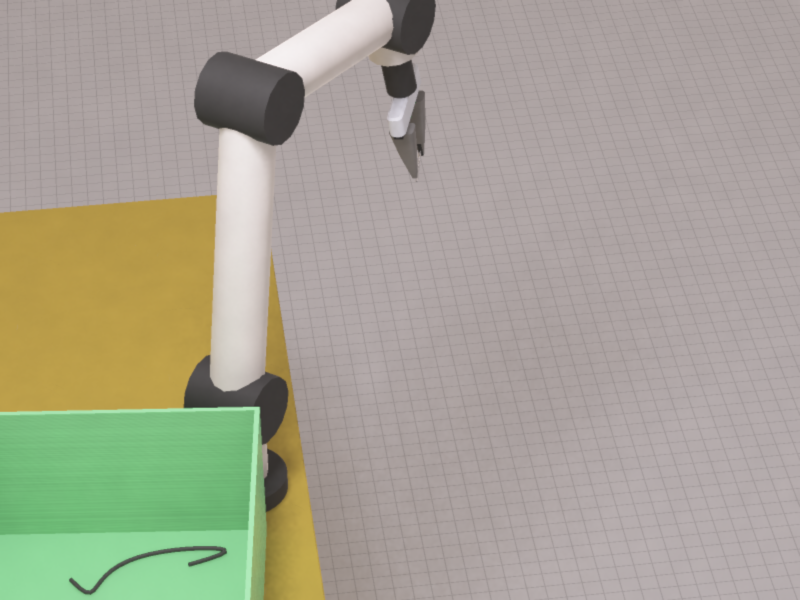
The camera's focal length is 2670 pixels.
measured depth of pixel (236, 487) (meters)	3.78
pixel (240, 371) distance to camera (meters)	3.74
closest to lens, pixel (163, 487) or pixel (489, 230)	pixel (163, 487)
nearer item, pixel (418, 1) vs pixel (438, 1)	pixel (418, 1)
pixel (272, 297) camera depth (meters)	4.29
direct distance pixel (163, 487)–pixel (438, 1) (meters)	3.04
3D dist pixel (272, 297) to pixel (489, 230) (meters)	1.56
